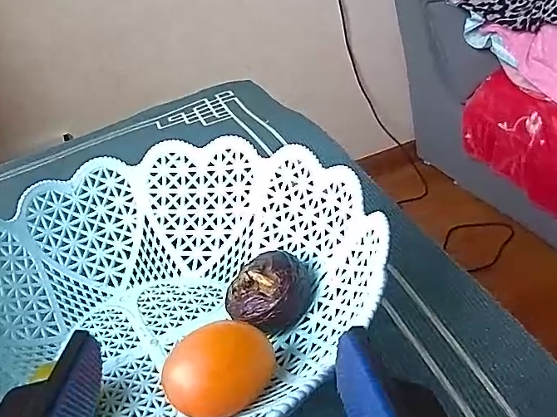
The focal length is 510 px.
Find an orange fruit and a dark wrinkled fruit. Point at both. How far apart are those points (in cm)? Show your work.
Orange fruit: pixel (221, 365), depth: about 17.7 cm
Dark wrinkled fruit: pixel (267, 295), depth: about 21.0 cm
Offset in the image plane: about 2.8 cm
Depth offset = 21.0 - 17.7 = 3.3 cm
Straight-line distance = sqrt(offset in the image plane^2 + depth offset^2) = sqrt(2.8^2 + 3.3^2) = 4.3 cm
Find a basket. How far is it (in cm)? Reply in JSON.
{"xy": [124, 253], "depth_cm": 29.0}
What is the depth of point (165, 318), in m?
0.248
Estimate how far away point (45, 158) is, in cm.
52.3
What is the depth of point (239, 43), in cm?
148.8
